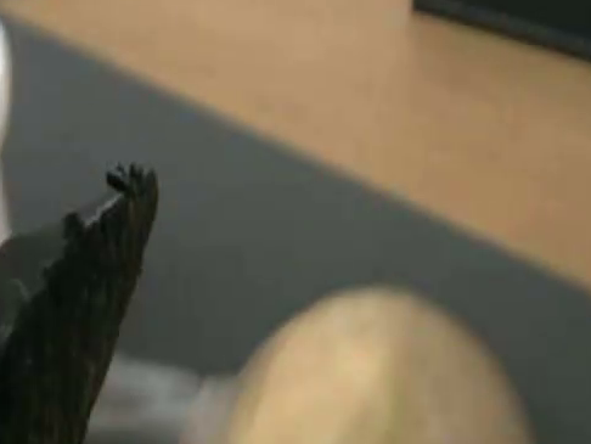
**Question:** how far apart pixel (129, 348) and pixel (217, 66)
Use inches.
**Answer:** 6.9 in

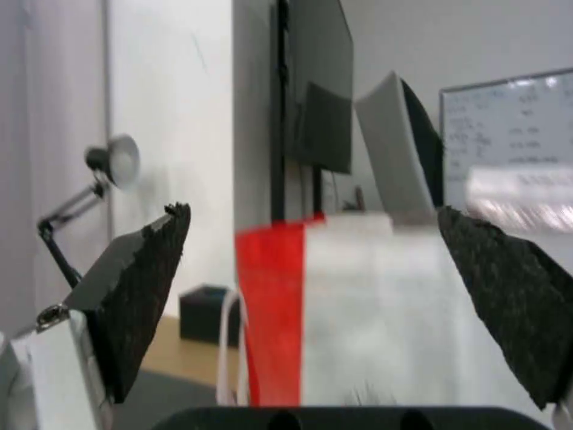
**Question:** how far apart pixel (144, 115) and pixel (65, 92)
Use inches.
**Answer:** 15.2 in

